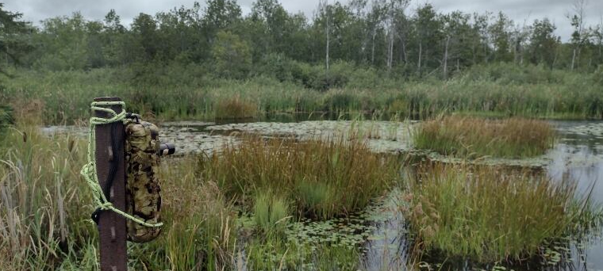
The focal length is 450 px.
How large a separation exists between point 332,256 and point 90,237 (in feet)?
6.16

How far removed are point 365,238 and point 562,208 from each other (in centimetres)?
180

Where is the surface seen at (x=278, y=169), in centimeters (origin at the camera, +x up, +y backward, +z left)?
(-36, -474, 24)

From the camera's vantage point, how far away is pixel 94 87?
706 inches

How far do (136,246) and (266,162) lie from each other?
72.0 inches

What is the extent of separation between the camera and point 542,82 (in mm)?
27097

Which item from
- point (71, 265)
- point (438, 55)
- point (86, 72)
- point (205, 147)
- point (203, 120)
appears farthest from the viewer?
point (438, 55)

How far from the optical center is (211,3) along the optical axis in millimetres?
41459

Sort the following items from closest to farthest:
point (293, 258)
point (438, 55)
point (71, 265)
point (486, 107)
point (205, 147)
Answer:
point (71, 265)
point (293, 258)
point (205, 147)
point (486, 107)
point (438, 55)

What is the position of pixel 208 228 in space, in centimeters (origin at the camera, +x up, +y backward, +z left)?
(-69, -332, 70)

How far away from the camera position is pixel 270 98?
1790 cm

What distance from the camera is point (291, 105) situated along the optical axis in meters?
18.3

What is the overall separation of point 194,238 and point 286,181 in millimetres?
1561

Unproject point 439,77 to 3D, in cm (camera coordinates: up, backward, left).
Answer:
(480, -3669, -1132)

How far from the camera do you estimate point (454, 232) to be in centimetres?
375

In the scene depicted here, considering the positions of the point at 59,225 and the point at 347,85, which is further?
the point at 347,85

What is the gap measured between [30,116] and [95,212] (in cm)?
723

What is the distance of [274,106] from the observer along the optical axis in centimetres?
1773

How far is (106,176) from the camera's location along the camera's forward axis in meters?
1.77

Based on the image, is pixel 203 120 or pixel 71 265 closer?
pixel 71 265

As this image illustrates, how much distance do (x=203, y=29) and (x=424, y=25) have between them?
67.4 ft

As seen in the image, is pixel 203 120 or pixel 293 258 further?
pixel 203 120

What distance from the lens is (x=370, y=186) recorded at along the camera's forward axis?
5.04 m
